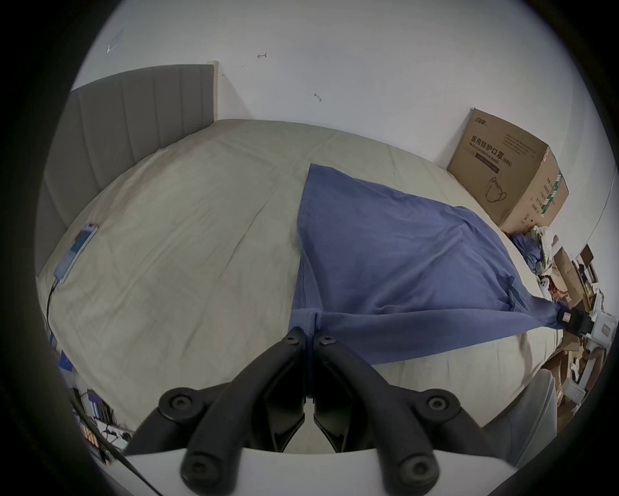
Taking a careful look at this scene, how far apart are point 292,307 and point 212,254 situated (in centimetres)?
12.6

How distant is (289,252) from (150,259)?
203mm

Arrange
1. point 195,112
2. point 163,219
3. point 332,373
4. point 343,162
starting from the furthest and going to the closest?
point 195,112 → point 343,162 → point 163,219 → point 332,373

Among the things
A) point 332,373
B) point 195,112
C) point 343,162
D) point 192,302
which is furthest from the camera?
point 195,112

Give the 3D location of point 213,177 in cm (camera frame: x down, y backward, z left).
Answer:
(-15.8, -34.9, 21.2)

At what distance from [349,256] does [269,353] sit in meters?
0.181

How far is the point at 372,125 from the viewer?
0.842 m

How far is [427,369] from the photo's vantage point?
155mm

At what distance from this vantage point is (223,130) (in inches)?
24.91

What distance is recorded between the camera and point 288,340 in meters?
0.087

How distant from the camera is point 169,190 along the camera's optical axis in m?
0.302

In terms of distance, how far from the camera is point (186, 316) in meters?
0.159

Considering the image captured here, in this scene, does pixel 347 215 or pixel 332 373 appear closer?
pixel 332 373

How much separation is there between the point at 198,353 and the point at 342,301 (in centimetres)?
15.9

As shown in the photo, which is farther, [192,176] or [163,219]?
[192,176]

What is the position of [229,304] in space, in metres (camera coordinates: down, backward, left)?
(0.061, -0.180, 0.087)

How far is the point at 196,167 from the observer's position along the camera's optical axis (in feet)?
1.224

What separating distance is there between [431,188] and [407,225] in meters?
0.378

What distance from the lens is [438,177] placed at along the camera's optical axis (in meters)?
0.680

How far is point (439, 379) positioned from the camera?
0.145m

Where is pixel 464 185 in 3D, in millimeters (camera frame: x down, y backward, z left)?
(-370, -772, -901)

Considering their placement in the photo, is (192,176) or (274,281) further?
(192,176)

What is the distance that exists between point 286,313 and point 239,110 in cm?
113.9
